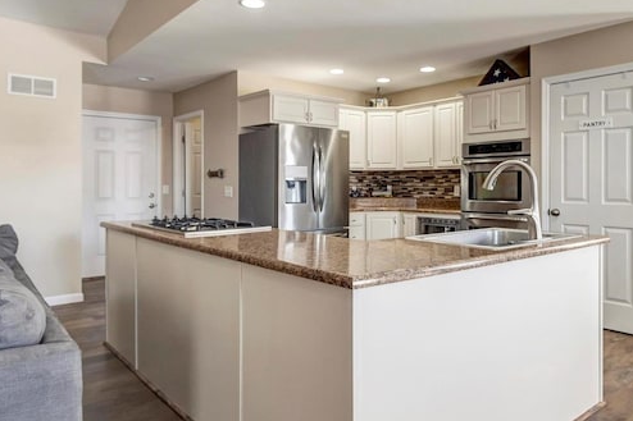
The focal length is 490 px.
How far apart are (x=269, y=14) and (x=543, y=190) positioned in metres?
2.64

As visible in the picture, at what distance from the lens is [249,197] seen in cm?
505

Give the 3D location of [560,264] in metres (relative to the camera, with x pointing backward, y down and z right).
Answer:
(-2.12, 0.24, 1.09)

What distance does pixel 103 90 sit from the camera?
19.9 ft

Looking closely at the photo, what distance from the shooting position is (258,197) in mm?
4910

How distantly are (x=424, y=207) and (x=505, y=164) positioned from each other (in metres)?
3.39

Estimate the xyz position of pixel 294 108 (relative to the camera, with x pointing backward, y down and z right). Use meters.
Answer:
(-4.85, -1.03, -0.22)

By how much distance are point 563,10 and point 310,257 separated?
2767 millimetres

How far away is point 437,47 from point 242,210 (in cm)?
252

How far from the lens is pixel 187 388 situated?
94.7 inches

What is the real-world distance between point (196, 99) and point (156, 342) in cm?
390

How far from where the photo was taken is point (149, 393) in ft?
8.96

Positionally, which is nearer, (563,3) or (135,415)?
(135,415)

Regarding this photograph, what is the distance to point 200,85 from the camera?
5.86 metres

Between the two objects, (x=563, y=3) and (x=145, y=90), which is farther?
(x=145, y=90)

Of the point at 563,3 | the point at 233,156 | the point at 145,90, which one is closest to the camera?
the point at 563,3

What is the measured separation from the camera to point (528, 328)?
1.97m

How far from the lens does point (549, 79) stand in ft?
12.9

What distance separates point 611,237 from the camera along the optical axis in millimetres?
3633

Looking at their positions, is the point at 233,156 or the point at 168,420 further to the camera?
the point at 233,156

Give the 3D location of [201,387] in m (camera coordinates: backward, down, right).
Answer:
(-2.26, 0.81, -0.52)

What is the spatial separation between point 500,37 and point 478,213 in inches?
61.3

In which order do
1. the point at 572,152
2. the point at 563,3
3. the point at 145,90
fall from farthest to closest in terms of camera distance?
the point at 145,90
the point at 572,152
the point at 563,3
